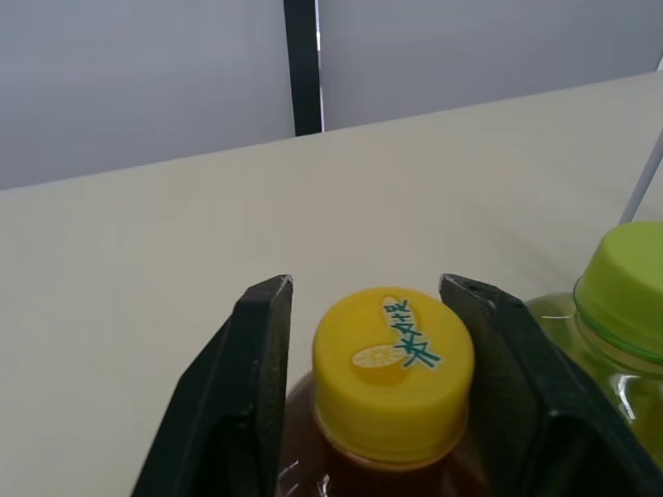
Input: Report the depth value at the yellow cap near x=393, y=358. Report lengths in centimetres. Answer in a sentence.
Output: The yellow cap near x=393, y=358 is at a depth of 7.1 cm.
Input: camera to the spot at pixel x=342, y=348 distance pls
Report lengths in centimetres. Answer in a sentence.
Output: In this image, the depth of the spot at pixel x=342, y=348 is roughly 7.4 cm.
Input: Tell me if the spot at pixel x=607, y=352 is nearer to the camera than 5 cm.
Output: No
Input: What depth does the camera see the spot at pixel x=253, y=293 at in centimetres? Answer in a sentence.
Output: The spot at pixel x=253, y=293 is at a depth of 8.3 cm.
Input: I want to know how far the spot at pixel x=444, y=325 is from the camera. Report lengths in centimetres. Answer in a sentence.
Output: The camera is separated from the spot at pixel x=444, y=325 by 7.8 cm.
Input: How far back from the lens is the spot at pixel x=589, y=317 in centimetres? Answer in a sentence.
Output: The spot at pixel x=589, y=317 is at a depth of 8.3 cm.
Input: Where along the depth axis is the spot at pixel x=409, y=387, counting from the camera in centimetres? Answer in a sentence.
Output: The picture puts the spot at pixel x=409, y=387 at a depth of 6.6 cm.
